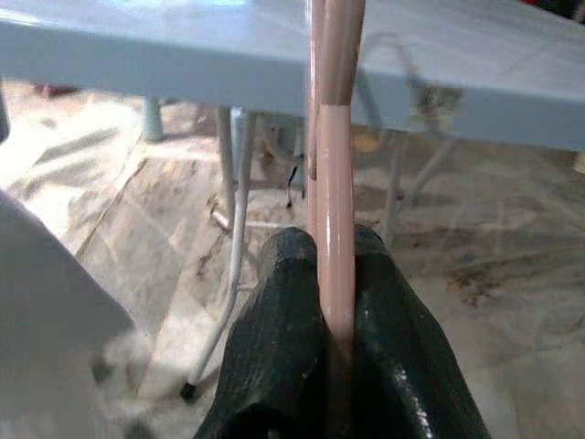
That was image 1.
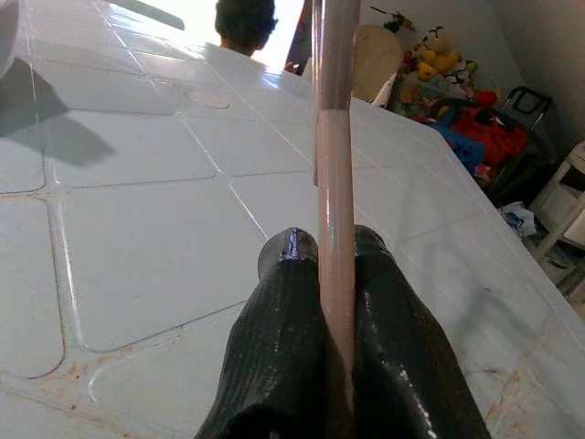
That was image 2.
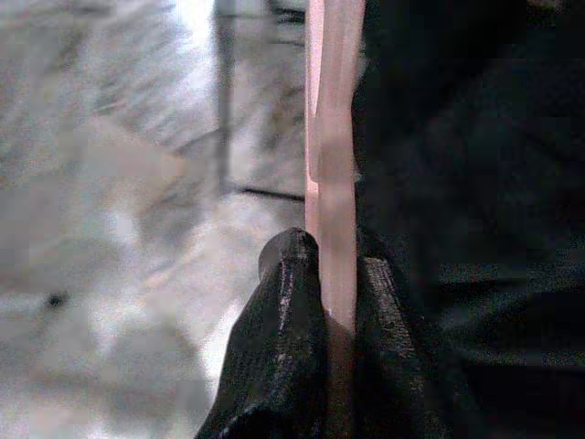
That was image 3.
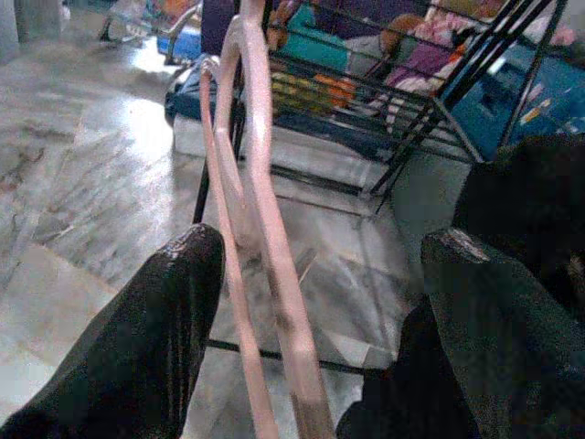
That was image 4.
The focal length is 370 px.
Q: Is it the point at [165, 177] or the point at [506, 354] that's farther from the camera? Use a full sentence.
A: Of the point at [165, 177] and the point at [506, 354], the more distant from the viewpoint is the point at [165, 177].
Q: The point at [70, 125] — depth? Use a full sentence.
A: The point at [70, 125] appears at a camera distance of 133.9 centimetres.
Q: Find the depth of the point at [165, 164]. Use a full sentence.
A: The distance between the lens and the point at [165, 164] is 132.2 centimetres.
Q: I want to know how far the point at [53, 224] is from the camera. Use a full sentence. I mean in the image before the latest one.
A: The depth at the point at [53, 224] is 83.7 centimetres.
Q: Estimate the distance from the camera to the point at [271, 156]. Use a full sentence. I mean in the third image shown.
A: In camera coordinates, the point at [271, 156] has a depth of 99.0 centimetres.
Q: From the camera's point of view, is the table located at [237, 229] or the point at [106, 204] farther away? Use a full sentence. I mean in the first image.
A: When the point at [106, 204] and the table located at [237, 229] are compared by camera distance, the farther is the point at [106, 204].
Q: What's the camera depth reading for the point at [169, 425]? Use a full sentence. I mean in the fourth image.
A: The distance between the camera and the point at [169, 425] comes out to 6.9 centimetres.
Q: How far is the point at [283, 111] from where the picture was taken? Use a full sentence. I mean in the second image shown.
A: The point at [283, 111] sits 46.9 centimetres from the camera.
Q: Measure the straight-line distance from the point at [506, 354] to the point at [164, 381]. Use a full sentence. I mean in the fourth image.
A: The real-world distance between the point at [506, 354] and the point at [164, 381] is approximately 6.1 centimetres.
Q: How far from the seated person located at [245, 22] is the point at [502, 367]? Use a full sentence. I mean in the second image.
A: Taking depth into account, the point at [502, 367] and the seated person located at [245, 22] are 105.7 centimetres apart.
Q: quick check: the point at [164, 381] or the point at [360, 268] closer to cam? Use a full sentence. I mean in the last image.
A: Of the point at [164, 381] and the point at [360, 268], the one in front from the camera's view is the point at [164, 381].
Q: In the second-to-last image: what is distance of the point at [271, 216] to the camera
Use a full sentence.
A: From the lens, the point at [271, 216] is about 89.4 centimetres away.
